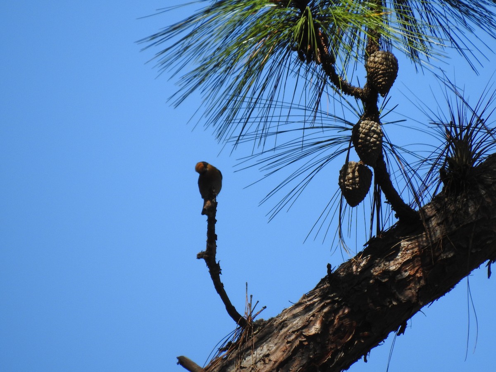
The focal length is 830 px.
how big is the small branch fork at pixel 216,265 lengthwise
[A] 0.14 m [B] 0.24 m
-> [B]
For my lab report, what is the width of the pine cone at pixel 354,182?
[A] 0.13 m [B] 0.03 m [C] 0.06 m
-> [C]
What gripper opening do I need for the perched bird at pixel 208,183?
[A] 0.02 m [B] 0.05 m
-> [B]
